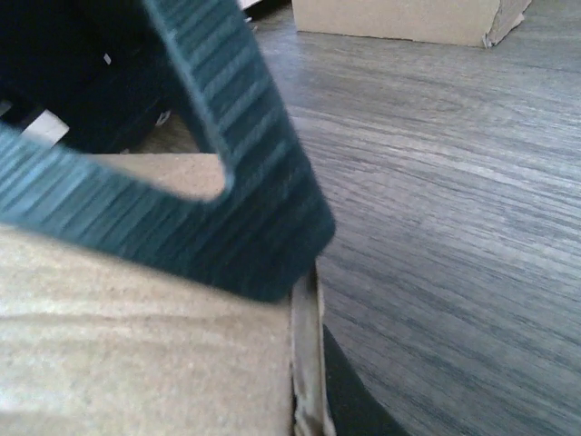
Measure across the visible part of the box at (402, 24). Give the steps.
Actual span ≈ 19.3 cm
Edges: (296, 24), (518, 24)
Span in pixels = 518 - 296 = 222 px
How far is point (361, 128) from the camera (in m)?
0.224
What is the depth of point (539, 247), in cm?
14.7
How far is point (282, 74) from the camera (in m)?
0.294
